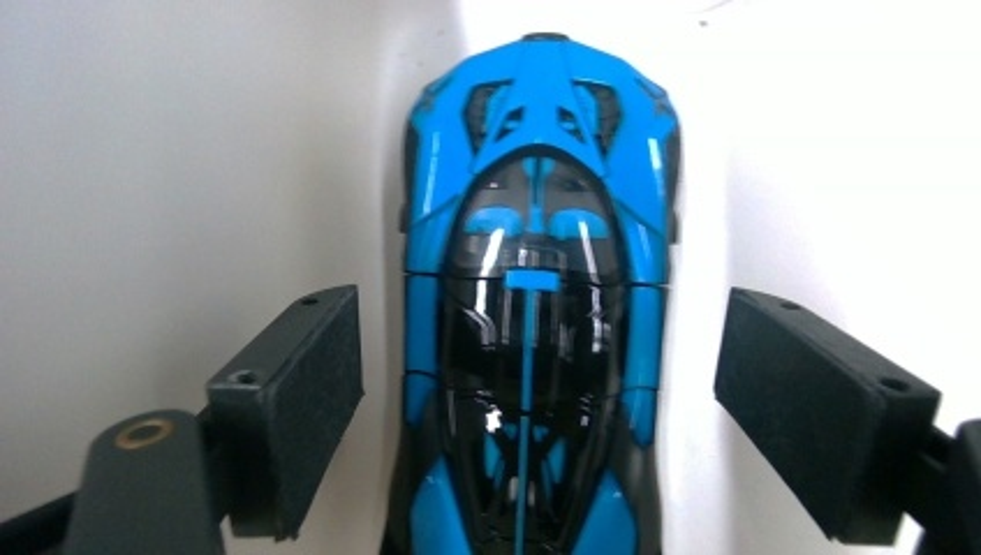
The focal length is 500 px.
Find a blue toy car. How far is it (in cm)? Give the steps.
Position in the image: (542, 142)
Edges: (406, 290), (663, 303)
Apparent span = √((663 − 406)² + (303 − 290)²) = 257 px
True span ≈ 5.0 cm
Distance from the camera = focal length × true span / apparent span = 500 × 5.0 / 257 = 9.7 cm
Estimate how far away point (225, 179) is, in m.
0.160
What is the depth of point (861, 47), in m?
0.139
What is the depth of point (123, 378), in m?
0.163
